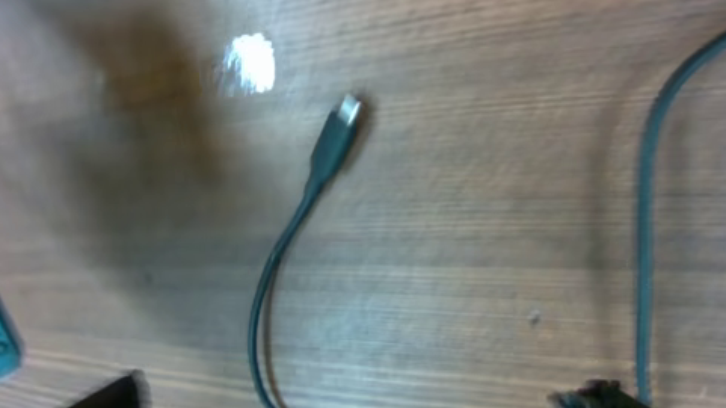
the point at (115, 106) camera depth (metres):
0.215
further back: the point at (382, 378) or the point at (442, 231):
point at (382, 378)
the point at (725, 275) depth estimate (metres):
0.151
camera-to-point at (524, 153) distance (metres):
0.161
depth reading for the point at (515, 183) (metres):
0.165
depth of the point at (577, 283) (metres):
0.168
